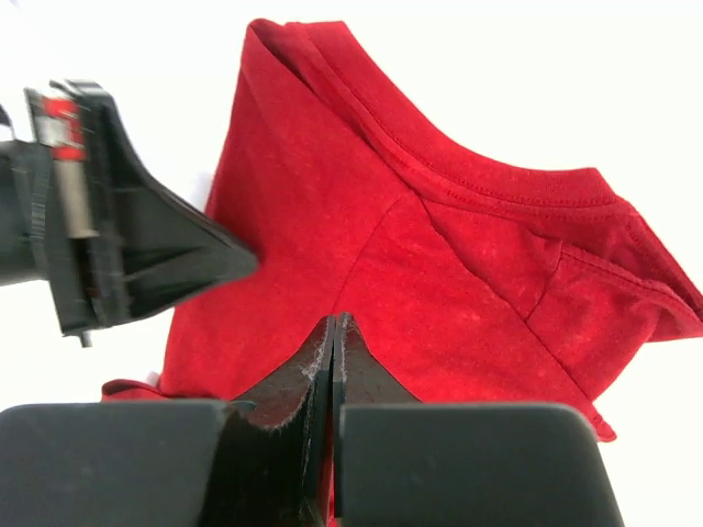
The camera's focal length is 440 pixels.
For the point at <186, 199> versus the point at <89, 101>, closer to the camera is the point at <89, 101>.
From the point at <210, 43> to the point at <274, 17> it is 3.9 centimetres.
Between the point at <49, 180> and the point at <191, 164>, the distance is 11.3 centimetres.
